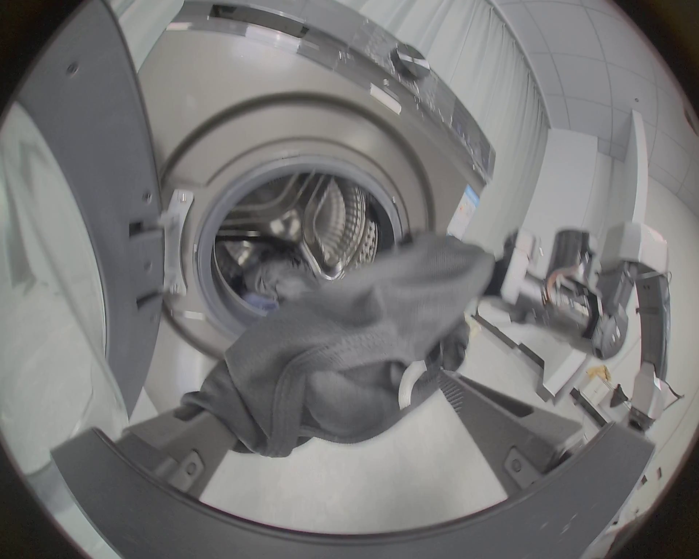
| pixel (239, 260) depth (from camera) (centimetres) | 49 |
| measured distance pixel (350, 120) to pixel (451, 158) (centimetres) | 18 |
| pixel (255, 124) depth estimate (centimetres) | 15 |
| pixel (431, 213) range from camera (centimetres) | 31 |
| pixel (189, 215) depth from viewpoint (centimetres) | 17 |
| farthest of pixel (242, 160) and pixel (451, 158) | pixel (451, 158) |
